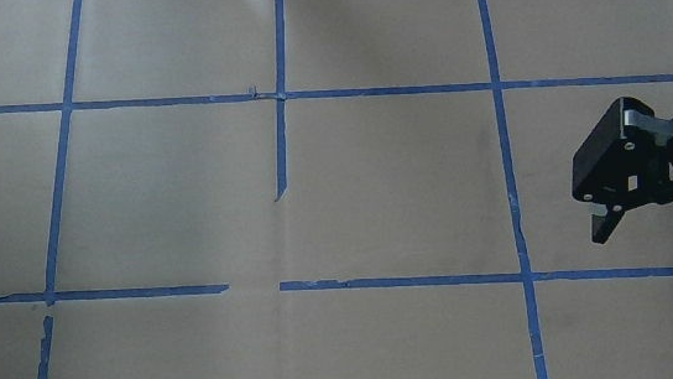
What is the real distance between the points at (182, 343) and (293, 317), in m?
0.11
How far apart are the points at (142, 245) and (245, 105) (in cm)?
20.8
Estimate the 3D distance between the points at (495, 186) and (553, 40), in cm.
21.2
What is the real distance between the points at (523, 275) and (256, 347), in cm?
27.9
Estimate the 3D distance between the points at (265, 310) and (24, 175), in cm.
31.6
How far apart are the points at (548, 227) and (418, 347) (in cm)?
19.6
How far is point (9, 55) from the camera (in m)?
1.03
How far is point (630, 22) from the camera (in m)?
0.99
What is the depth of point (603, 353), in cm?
83.4
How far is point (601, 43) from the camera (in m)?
0.99
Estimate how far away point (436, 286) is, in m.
0.87
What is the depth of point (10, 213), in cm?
94.4
